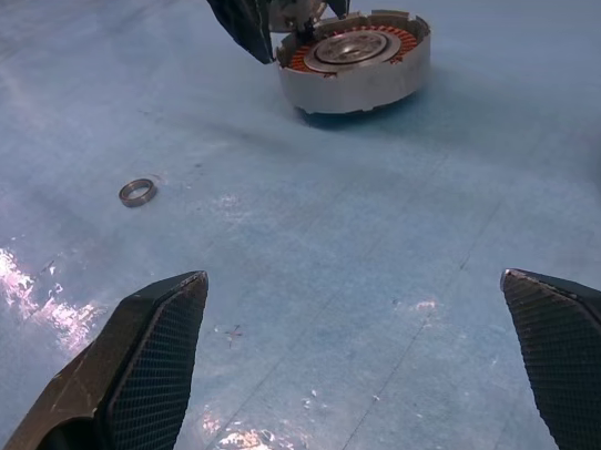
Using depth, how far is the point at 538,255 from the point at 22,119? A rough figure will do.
approximately 39 cm
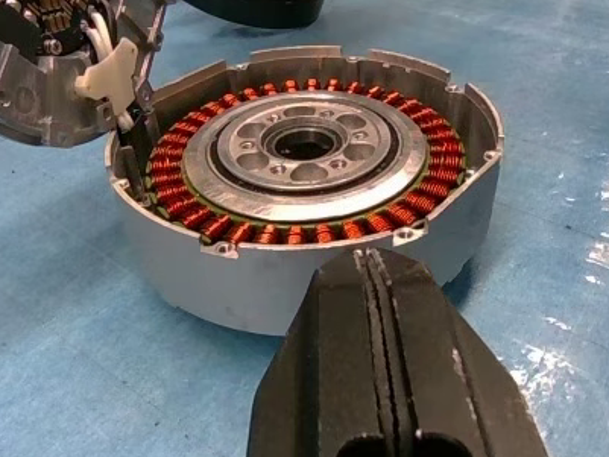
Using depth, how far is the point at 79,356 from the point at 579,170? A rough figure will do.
approximately 16 cm
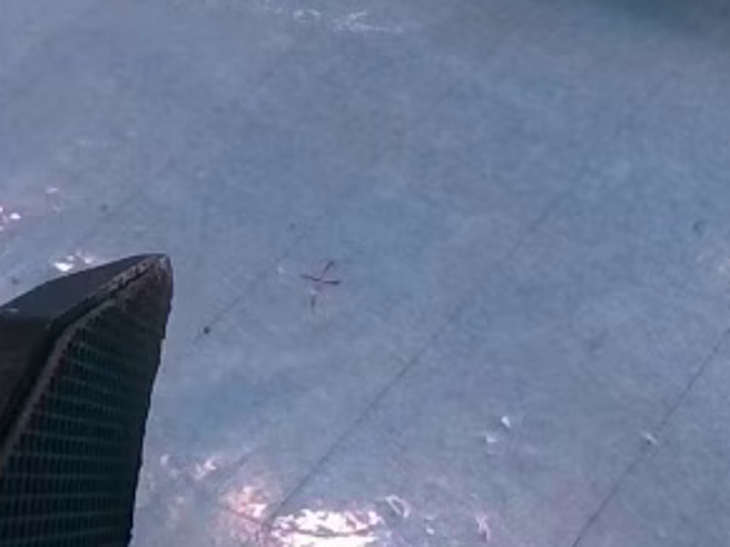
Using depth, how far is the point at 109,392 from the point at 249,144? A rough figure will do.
approximately 12 cm
